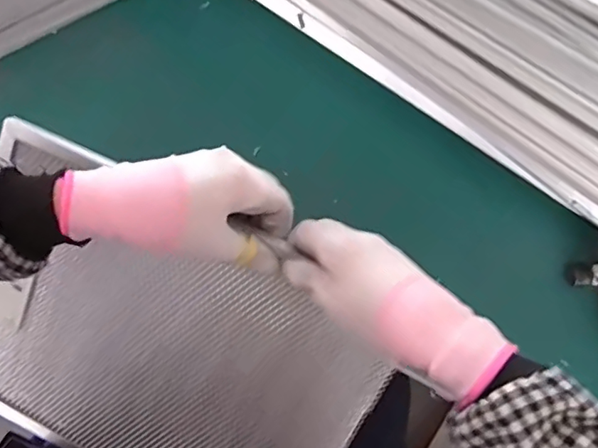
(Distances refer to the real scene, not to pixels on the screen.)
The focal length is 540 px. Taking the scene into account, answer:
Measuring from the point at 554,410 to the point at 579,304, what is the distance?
0.33 metres

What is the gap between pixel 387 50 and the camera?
0.58 meters

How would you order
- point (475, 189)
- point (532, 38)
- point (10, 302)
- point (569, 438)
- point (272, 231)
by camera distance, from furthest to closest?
point (475, 189)
point (532, 38)
point (10, 302)
point (272, 231)
point (569, 438)

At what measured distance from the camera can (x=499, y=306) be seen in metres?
0.62

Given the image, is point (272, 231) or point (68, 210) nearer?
point (68, 210)

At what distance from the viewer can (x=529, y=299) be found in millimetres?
604

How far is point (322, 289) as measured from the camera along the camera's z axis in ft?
1.18

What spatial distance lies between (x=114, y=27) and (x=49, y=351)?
393 mm

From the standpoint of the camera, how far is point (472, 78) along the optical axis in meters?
0.57

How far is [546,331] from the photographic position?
0.59 m

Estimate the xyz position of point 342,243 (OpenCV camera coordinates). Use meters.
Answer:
(0.029, 0.014, 0.359)

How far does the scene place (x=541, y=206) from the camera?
60.6 cm

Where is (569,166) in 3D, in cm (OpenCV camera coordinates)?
(26.7, -5.6, 54.3)

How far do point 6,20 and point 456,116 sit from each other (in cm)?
49.3

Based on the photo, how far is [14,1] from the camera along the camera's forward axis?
0.57 metres

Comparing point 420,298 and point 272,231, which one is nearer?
point 420,298

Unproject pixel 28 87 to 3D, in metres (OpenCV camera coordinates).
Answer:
(-0.318, -0.160, 0.627)

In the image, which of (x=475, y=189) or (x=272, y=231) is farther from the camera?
(x=475, y=189)

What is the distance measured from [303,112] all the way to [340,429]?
15.40 inches

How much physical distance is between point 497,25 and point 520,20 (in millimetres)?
24

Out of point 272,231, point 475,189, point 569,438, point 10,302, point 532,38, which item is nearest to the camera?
point 569,438

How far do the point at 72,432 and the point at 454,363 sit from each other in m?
0.34

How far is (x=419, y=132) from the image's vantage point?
25.62 inches
